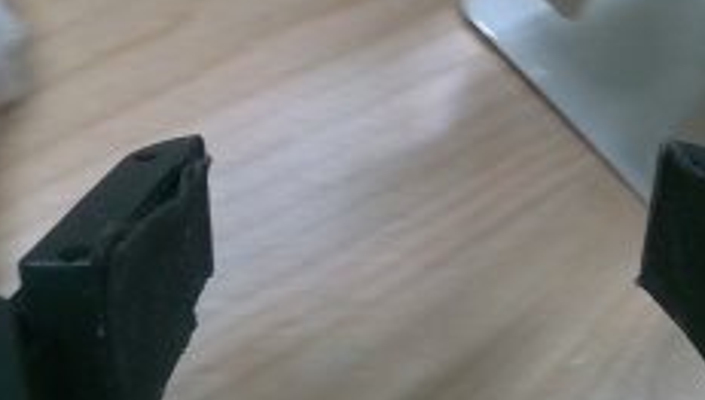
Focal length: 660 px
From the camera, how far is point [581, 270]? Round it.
14 cm
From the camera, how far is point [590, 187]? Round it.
14 cm
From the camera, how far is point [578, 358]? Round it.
13 cm
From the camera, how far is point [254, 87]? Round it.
15 cm
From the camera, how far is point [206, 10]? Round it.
16 cm
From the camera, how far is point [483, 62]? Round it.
16 cm
